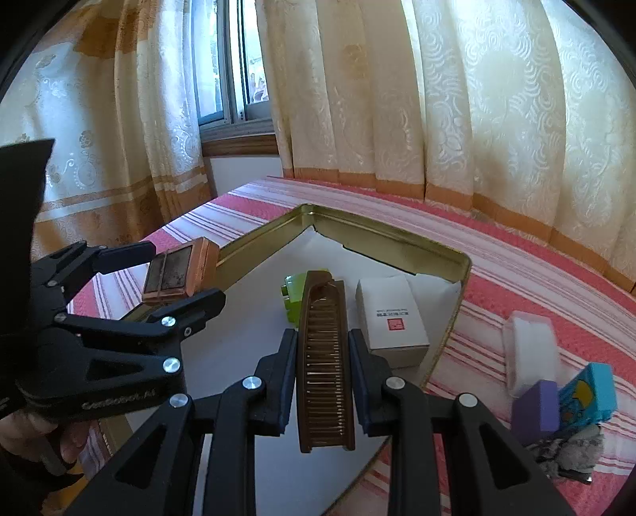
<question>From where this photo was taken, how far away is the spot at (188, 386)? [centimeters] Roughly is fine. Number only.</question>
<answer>16</answer>
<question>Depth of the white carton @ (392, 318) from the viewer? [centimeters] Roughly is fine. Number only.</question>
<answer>16</answer>
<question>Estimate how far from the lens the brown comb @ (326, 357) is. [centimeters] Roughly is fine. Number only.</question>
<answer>11</answer>
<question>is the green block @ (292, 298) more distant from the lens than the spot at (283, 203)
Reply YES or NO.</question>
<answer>NO</answer>
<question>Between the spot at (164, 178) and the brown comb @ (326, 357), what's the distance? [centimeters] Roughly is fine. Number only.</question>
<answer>98</answer>
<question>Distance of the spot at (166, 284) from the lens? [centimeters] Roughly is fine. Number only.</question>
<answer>14</answer>
